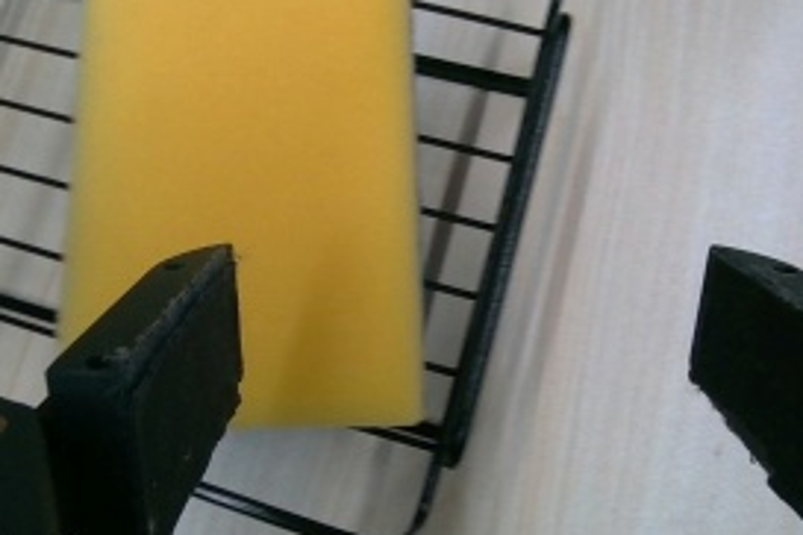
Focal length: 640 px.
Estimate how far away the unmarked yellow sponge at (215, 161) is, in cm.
12.8
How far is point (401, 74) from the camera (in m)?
0.128
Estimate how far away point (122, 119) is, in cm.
12.9
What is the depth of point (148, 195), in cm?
12.6
